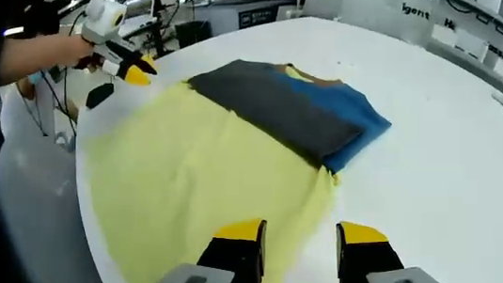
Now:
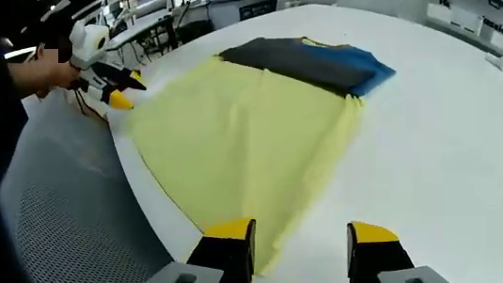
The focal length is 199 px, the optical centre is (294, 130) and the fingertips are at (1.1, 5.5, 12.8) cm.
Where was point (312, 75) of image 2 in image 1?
[284, 130]
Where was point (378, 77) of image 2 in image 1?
[366, 135]
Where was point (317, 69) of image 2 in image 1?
[292, 119]
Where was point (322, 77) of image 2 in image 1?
[296, 135]
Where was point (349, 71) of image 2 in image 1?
[330, 128]
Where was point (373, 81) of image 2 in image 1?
[359, 143]
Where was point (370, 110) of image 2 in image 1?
[349, 184]
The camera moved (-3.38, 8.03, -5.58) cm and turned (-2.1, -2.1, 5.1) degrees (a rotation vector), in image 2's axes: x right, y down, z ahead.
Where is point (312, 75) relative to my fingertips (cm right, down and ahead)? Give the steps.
Same point in image 1: (284, 130)
Lens distortion: small
With the camera's turn undone = (284, 130) rotated by (2.1, 2.1, -5.1) degrees = (291, 123)
Shift in y = 123 - 75 = 48 px
Pixels from centre = 123 - 130 = -7 px
Depth = (focal length · move down - pixels from centre · move ahead) / shift = (199 · 8.03 - (-7) · (-5.58)) / 48 = (1597.97 - 39.06) / 48 = 1558.91 / 48 = 32.5 cm
Right of the camera ≈ 3.0 cm
Down from the camera ≈ -9.2 cm
Offset = (right, down, depth) - fingertips = (3.0, -9.2, 32.5) - (1.1, 5.5, 12.8) = (1.9, -14.7, 19.7) cm
If I closed now, would that point be between the fingertips? no
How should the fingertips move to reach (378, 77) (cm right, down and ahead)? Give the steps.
Same point in image 1: (366, 135)
Lens distortion: too large to triangulate
Depth ≈ 30.9 cm
Right of the camera ≈ 14.2 cm
Down from the camera ≈ -9.0 cm
Offset = (right, down, depth) - fingertips = (14.2, -9.0, 30.9) - (1.1, 5.5, 12.8) = (13.1, -14.5, 18.1) cm
If I closed now, would that point be between the fingertips? no
